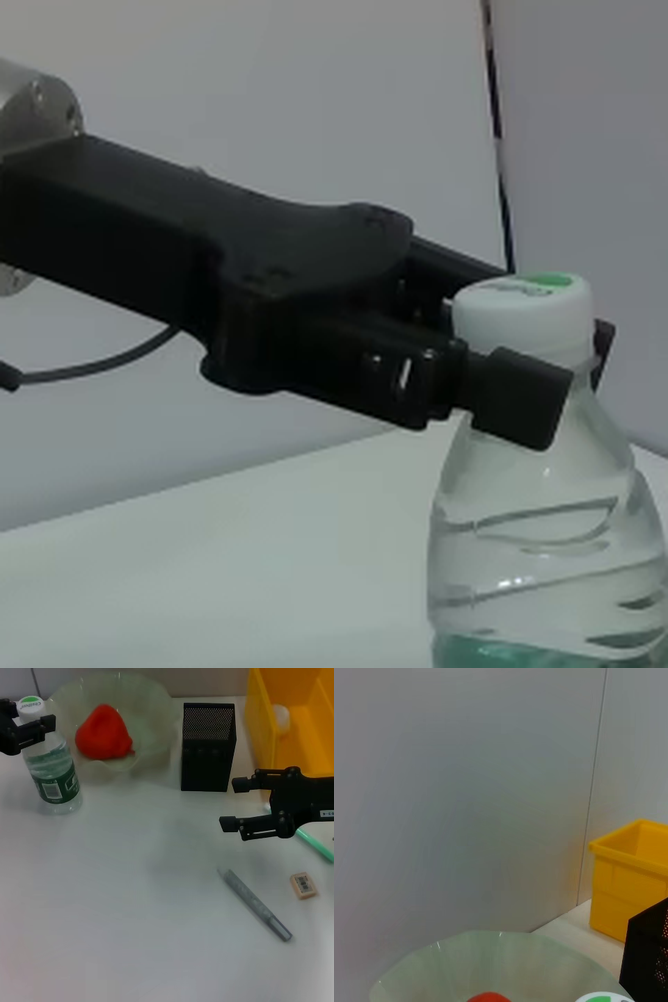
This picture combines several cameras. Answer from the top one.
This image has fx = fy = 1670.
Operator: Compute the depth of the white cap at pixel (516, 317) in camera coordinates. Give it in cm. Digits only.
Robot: 36.0
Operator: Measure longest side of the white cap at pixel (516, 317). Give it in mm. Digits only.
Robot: 30
